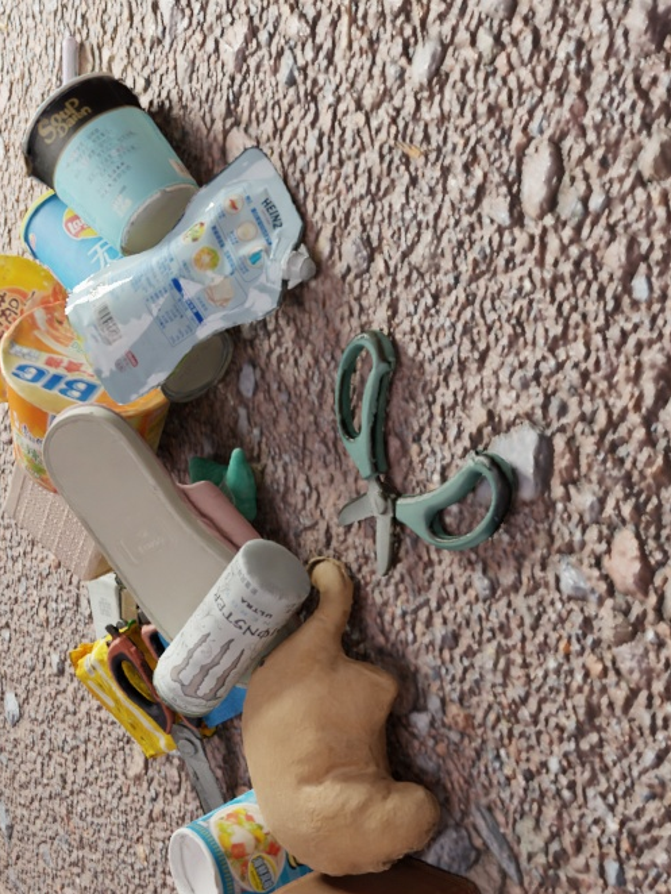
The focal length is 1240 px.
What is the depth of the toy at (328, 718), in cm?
89.6
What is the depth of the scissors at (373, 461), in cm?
80.6
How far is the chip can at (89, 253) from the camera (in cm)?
99.9
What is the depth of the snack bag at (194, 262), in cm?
89.8
